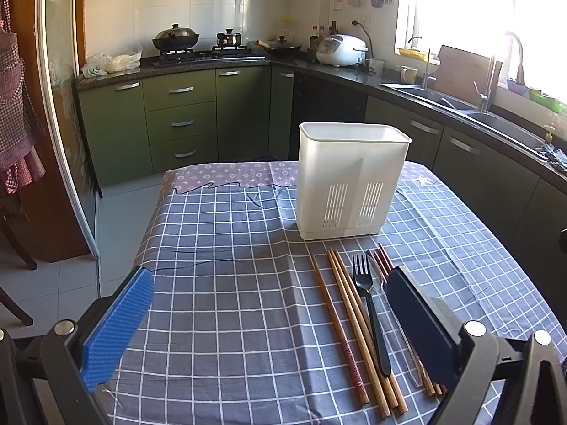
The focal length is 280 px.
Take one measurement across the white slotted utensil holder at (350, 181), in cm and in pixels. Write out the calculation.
Real span ~ 17.0 cm
Edge pixels: (350, 237), (355, 123)
Span in pixels = sqrt((355 - 350)**2 + (237 - 123)**2) = 114 px
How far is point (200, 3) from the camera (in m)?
1.808
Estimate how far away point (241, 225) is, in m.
0.444
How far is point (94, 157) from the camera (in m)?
1.532
